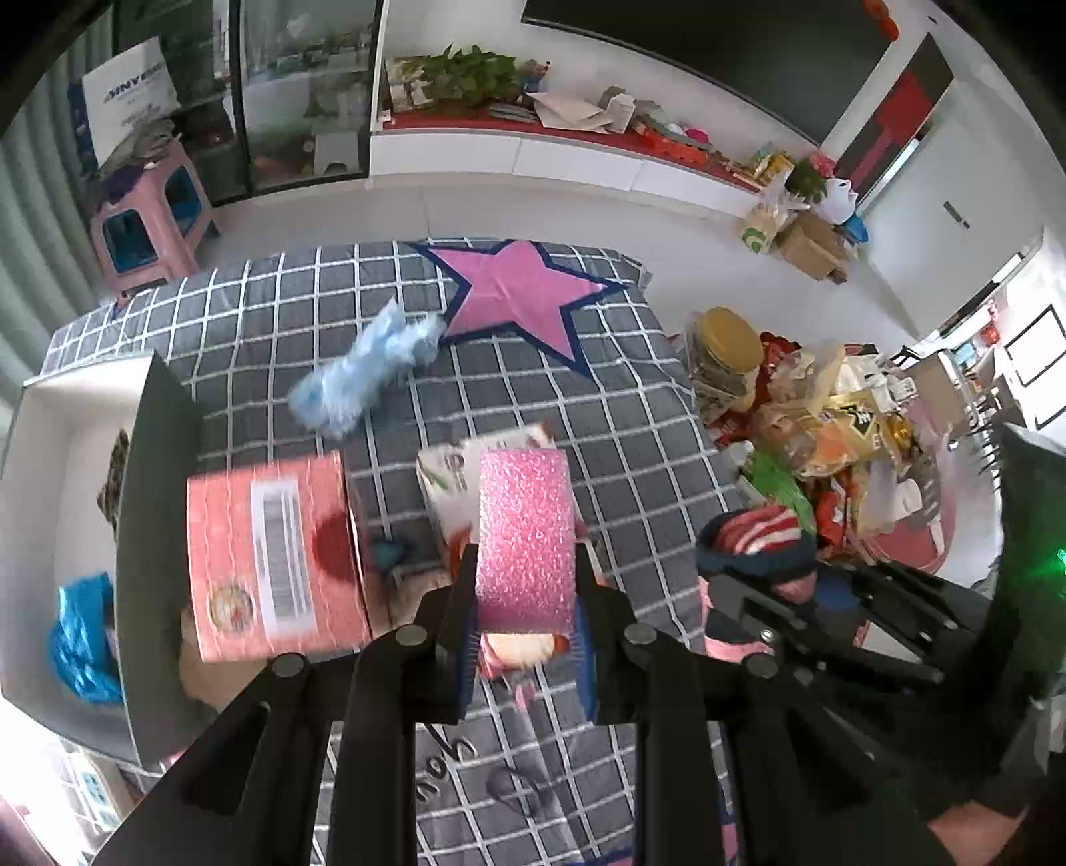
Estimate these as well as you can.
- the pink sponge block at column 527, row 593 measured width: 25 millimetres
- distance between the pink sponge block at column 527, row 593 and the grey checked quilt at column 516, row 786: 254 millimetres
